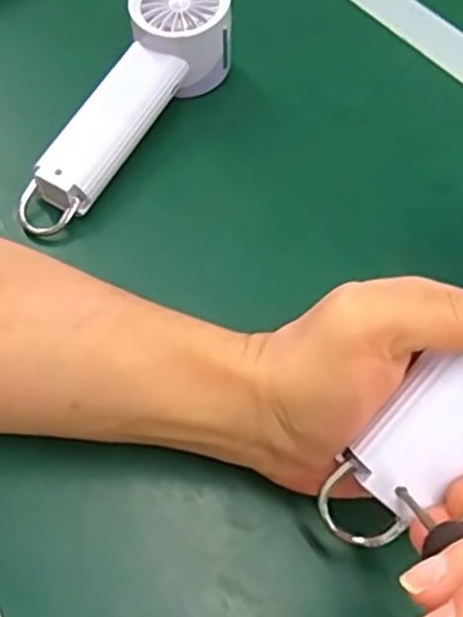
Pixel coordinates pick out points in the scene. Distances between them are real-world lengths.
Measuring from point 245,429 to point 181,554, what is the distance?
7.0 centimetres

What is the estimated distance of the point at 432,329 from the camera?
0.812ft

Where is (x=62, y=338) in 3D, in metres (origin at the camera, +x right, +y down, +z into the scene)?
(-0.071, 0.012, 0.278)

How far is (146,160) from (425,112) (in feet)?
0.590

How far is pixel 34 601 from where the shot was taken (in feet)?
0.968

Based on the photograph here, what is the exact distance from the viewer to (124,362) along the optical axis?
0.916 ft

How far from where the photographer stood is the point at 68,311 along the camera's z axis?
285 mm

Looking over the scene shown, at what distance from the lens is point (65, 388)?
0.278 meters

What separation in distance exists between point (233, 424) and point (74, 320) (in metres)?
0.078

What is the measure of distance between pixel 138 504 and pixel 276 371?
10.1 cm

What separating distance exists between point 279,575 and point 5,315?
0.528 ft

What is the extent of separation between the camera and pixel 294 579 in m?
0.311

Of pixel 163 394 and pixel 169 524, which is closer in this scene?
pixel 163 394

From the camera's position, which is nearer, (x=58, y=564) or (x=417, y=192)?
(x=58, y=564)

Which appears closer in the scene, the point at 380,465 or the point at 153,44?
the point at 380,465

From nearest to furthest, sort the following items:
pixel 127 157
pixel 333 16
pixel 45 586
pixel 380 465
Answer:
pixel 380 465, pixel 45 586, pixel 127 157, pixel 333 16

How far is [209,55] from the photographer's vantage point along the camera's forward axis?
40.9cm

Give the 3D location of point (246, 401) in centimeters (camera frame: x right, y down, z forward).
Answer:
(0.5, 3.6, 27.6)

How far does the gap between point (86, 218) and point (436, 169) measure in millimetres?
214

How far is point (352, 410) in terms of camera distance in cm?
26.2

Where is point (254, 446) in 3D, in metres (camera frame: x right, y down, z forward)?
(0.008, 0.054, 0.284)

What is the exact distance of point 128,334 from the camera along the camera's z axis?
0.282 m

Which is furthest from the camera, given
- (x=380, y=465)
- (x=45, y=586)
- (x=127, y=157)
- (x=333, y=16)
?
(x=333, y=16)
